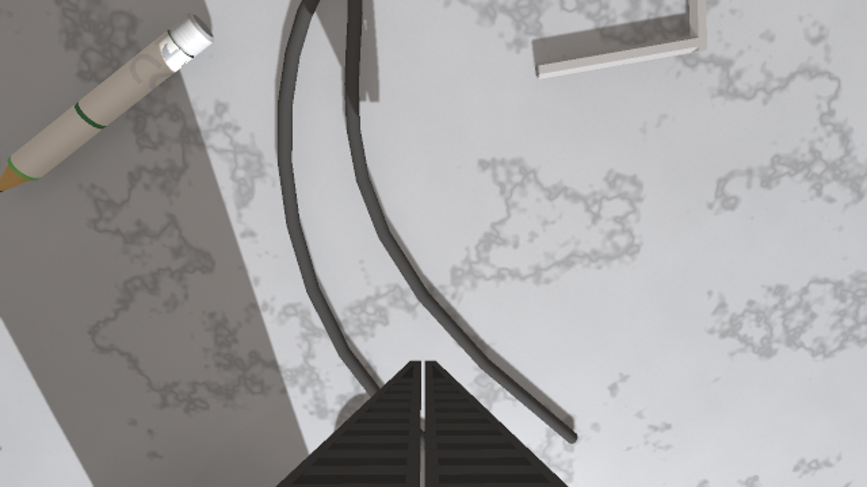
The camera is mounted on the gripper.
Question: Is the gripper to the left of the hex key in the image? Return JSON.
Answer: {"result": true}

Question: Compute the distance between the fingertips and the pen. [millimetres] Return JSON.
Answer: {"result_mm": 124}

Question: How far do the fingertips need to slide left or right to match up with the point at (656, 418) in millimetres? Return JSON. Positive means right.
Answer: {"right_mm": 89}

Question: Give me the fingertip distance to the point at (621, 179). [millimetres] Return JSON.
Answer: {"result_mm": 93}

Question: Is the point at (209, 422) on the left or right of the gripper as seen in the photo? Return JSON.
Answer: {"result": "left"}

